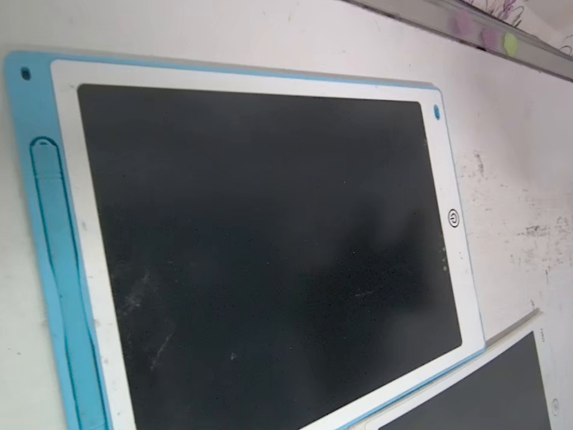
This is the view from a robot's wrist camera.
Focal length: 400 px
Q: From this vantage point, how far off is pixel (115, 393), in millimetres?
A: That's 157 millimetres.
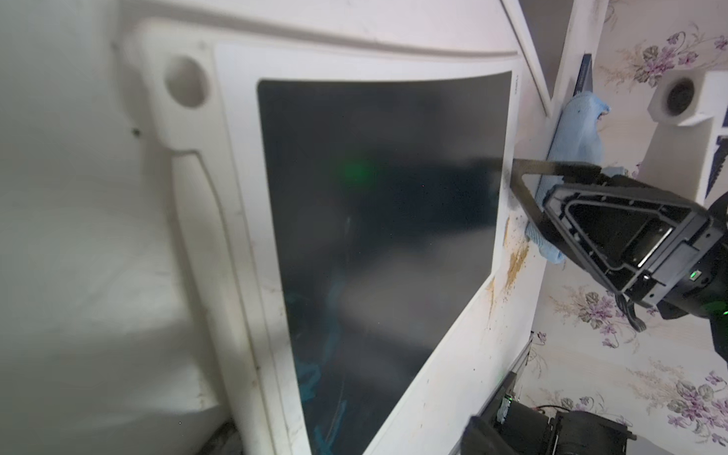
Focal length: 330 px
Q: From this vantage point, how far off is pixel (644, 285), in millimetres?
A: That's 219 millimetres.
